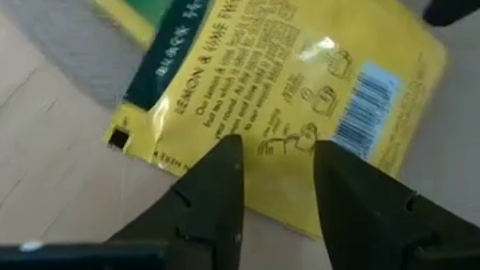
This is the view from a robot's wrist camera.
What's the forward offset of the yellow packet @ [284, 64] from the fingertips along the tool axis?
0.010 m

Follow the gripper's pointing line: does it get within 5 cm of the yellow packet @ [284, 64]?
yes

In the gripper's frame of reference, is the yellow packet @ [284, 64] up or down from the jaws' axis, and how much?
up: 0.021 m

